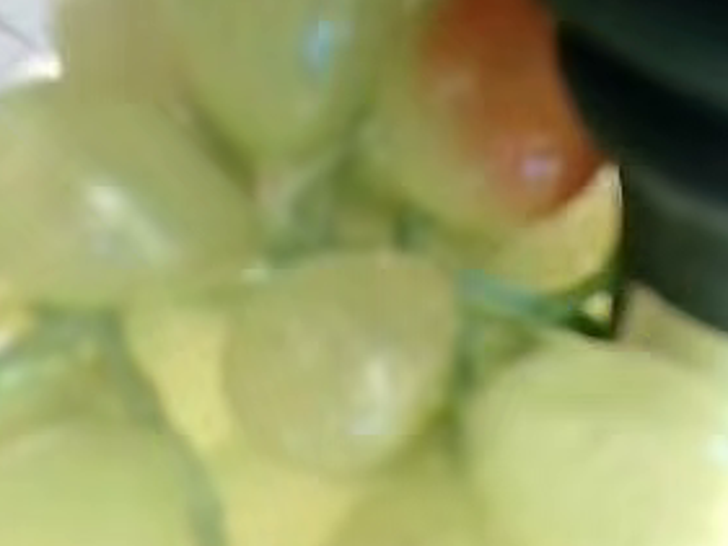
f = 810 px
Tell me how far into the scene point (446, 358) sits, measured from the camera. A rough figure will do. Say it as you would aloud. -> Seven centimetres.
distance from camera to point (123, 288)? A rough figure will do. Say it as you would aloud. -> Six centimetres.
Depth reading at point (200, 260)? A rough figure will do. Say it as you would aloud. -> Six centimetres.
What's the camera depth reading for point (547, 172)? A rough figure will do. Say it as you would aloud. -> Six centimetres.
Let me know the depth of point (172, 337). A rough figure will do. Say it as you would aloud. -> Seven centimetres.
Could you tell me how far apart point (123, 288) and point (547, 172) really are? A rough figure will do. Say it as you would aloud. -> Three centimetres.
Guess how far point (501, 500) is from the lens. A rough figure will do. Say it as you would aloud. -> Six centimetres.
